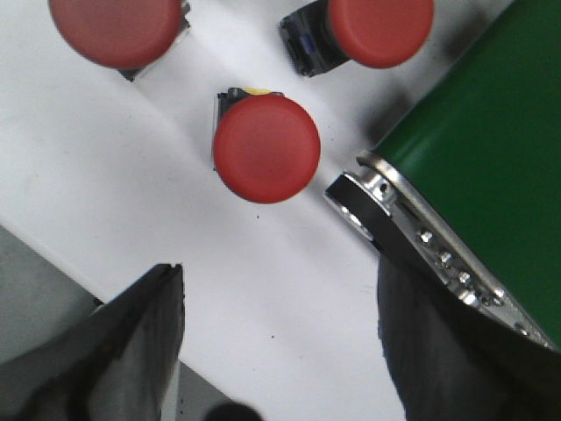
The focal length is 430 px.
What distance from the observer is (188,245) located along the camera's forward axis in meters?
0.228

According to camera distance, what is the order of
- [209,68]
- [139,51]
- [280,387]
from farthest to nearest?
[280,387], [209,68], [139,51]

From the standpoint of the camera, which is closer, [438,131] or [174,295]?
[174,295]

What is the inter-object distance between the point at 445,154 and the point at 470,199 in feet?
0.075

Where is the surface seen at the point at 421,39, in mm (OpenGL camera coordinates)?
(49, 53, -153)

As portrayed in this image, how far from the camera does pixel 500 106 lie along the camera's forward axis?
0.172 m

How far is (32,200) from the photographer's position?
20.6 centimetres

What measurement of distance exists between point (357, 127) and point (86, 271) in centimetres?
15.9

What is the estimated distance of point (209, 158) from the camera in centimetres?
22.1

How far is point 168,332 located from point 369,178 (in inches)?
3.87

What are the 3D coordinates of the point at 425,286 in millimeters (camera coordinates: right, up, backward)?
(33, -22, -99)

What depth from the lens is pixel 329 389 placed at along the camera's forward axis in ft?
0.874

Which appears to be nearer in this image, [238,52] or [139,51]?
[139,51]

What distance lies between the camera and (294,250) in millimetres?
242

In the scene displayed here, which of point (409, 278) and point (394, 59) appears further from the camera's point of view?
point (394, 59)

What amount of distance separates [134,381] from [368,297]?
0.197m

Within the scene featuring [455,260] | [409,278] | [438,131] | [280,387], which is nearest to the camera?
[409,278]

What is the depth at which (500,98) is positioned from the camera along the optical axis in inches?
6.73

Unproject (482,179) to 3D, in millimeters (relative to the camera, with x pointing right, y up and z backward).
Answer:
(82, 5, -177)

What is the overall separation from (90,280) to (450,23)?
0.752 ft

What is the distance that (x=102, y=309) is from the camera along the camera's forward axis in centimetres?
9.0

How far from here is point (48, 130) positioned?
0.661 ft

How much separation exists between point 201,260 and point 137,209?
4.3 centimetres
